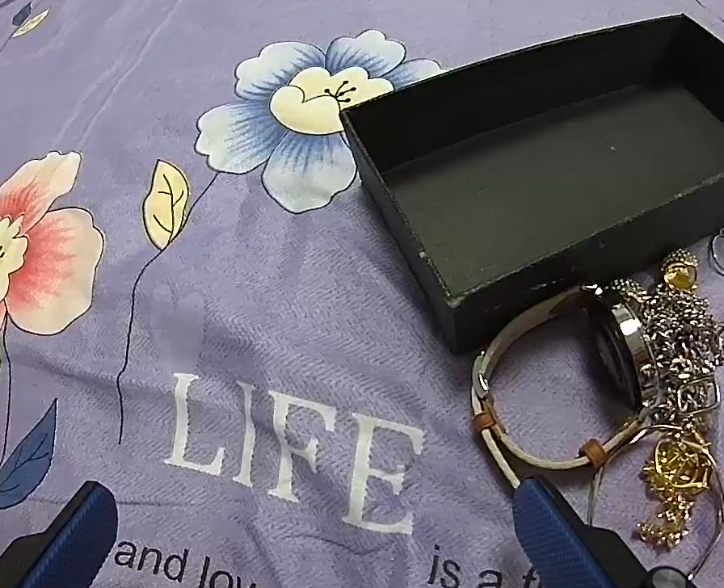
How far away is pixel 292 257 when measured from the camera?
0.661 ft

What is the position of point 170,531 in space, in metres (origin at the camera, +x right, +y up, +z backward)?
(-0.069, -0.086, -0.156)

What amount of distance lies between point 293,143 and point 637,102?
0.179m

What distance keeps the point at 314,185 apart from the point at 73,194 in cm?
14.2

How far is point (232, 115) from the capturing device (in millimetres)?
255

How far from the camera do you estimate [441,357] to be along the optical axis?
0.172 m

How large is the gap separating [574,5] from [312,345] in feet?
0.900

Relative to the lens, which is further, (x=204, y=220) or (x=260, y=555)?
(x=204, y=220)

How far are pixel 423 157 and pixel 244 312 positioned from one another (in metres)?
0.103

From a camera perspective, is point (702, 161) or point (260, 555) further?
point (702, 161)

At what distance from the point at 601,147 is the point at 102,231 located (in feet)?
0.802

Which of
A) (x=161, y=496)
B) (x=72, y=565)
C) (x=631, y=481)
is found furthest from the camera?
(x=161, y=496)

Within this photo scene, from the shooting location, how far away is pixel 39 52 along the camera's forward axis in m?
0.342

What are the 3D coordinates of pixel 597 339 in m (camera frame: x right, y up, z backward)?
(0.080, -0.014, -0.154)

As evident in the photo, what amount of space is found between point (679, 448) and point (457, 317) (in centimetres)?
8.9

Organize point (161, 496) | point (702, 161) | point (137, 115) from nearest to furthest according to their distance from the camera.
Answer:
point (161, 496), point (702, 161), point (137, 115)

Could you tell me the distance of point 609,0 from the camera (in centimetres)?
25.9

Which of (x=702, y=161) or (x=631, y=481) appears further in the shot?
(x=702, y=161)

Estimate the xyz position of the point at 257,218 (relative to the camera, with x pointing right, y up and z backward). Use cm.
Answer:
(-4.6, 3.4, -21.6)

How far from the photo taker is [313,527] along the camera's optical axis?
0.150 m

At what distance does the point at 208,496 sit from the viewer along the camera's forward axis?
0.161m

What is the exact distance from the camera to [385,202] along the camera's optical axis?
17.7 cm

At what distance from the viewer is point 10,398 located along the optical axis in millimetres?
185
